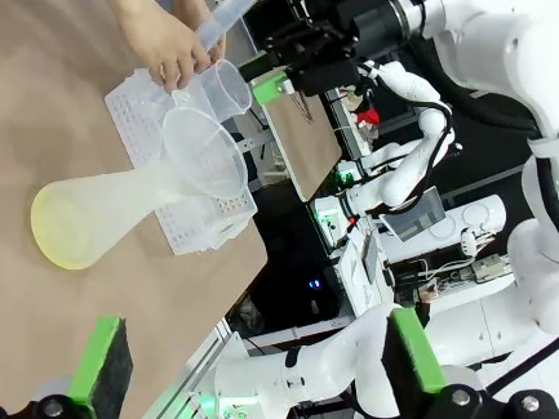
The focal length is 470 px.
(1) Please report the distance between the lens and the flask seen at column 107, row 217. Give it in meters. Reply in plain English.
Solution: About 0.450m.
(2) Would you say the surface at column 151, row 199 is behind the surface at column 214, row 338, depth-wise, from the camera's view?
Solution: no
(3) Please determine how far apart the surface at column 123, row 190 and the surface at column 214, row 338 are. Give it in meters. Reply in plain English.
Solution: approx 0.611m
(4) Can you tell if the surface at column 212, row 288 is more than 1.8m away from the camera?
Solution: no
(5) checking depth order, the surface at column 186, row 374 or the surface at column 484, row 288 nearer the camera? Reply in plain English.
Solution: The surface at column 186, row 374 sits closer.
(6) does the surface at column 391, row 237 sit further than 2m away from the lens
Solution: yes
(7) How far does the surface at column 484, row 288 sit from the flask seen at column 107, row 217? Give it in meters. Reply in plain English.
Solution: It's about 4.697m.
